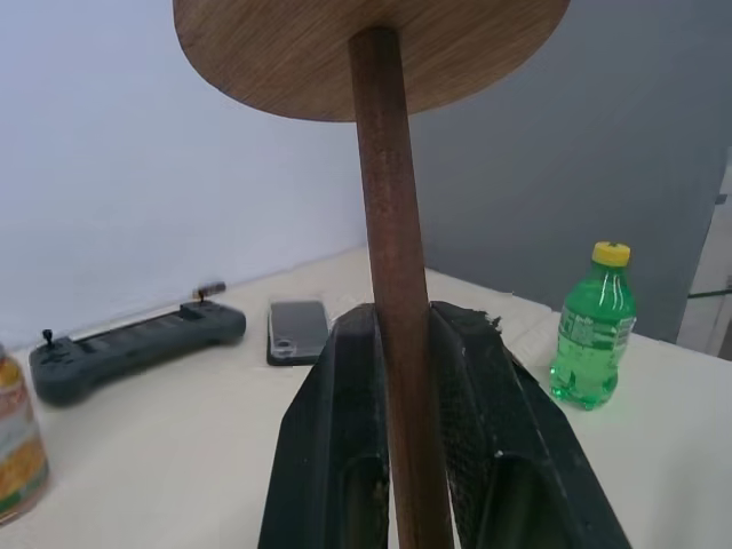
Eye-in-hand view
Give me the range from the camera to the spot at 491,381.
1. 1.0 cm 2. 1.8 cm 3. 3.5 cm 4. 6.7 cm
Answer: 4
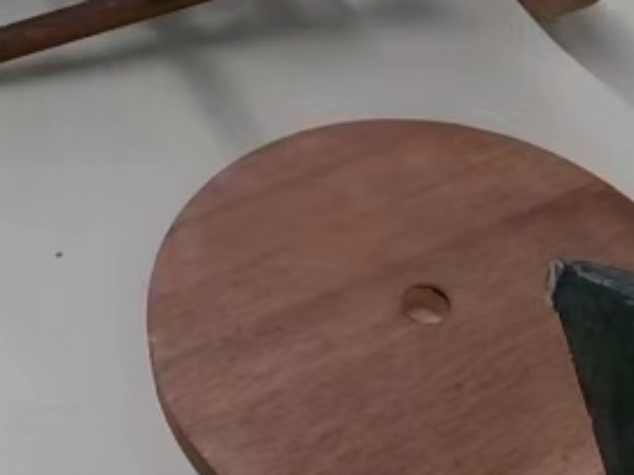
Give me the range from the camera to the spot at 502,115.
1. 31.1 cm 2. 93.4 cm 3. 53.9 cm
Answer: 1
